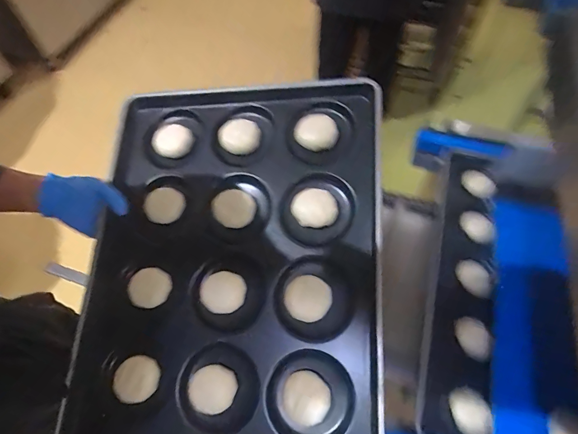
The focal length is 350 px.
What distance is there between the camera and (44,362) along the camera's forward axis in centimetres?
42.4

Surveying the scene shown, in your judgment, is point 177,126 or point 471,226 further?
point 471,226

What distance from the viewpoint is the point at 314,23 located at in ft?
4.627

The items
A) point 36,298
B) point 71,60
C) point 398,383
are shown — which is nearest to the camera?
point 36,298

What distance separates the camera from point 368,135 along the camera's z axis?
0.479 metres

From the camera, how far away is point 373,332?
0.417m

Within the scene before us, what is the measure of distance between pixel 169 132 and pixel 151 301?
10.07 inches

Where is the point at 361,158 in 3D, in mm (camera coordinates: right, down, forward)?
(99, -79, 470)

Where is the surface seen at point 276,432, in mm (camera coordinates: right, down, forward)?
(-15, 253, 407)

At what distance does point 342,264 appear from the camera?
0.446 meters

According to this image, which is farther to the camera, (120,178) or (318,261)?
(120,178)

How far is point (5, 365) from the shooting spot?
387 millimetres

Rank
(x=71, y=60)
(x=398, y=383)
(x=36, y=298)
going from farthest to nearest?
(x=71, y=60), (x=398, y=383), (x=36, y=298)

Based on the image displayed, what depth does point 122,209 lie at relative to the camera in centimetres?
50.0

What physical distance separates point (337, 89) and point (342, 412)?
0.422 metres

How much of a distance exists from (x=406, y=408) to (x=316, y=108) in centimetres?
56.2

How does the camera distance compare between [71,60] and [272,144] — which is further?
[71,60]

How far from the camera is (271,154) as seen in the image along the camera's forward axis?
514 millimetres

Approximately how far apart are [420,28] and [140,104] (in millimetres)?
1991

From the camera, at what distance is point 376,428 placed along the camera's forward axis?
364 mm

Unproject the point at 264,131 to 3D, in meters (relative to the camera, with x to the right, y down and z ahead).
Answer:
(-0.037, -0.129, 0.524)

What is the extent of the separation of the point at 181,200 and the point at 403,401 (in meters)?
0.546

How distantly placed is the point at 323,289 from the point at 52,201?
40.0 centimetres
